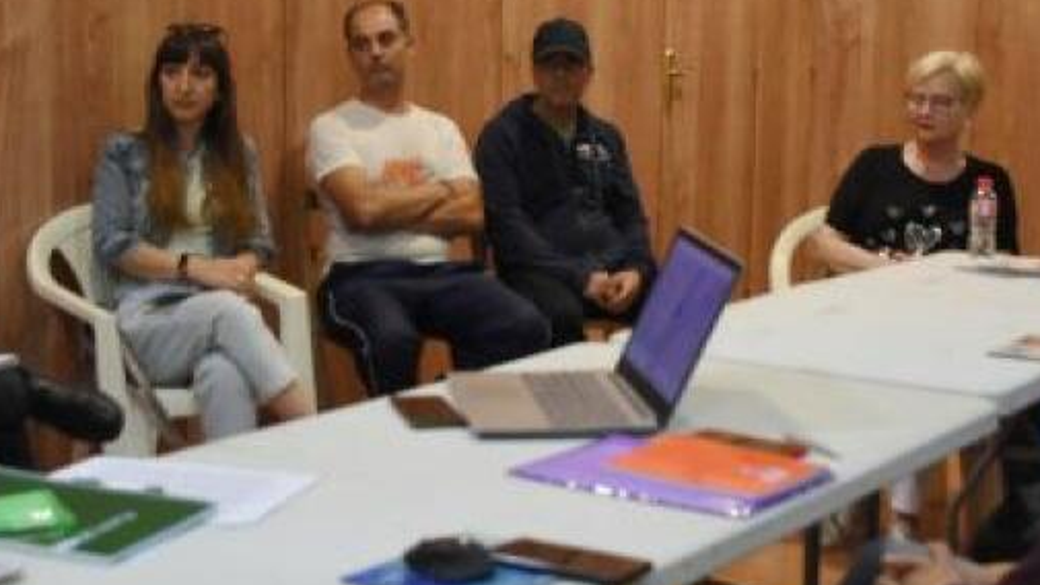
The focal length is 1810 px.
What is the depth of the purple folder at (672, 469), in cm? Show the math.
Edge pixels: (515, 471), (830, 475)
Actual span ~ 38.2 cm
Apparent span = sqrt((830 - 515)**2 + (475 - 471)**2) = 315 px
Distance = focal length * actual span / apparent span = 1810 * 38.2 / 315 = 219.5 cm
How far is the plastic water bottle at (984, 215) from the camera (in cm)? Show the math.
Edge pixels: (983, 176), (982, 255)
Actual span ~ 20.2 cm
Apparent span = sqrt((983 - 982)**2 + (255 - 176)**2) = 79 px
Distance = focal length * actual span / apparent span = 1810 * 20.2 / 79 = 462.8 cm
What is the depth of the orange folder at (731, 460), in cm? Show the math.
Edge pixels: (620, 452), (819, 478)
Actual span ~ 25.1 cm
Apparent span = sqrt((819 - 620)**2 + (478 - 452)**2) = 201 px
Distance = focal length * actual span / apparent span = 1810 * 25.1 / 201 = 226.0 cm
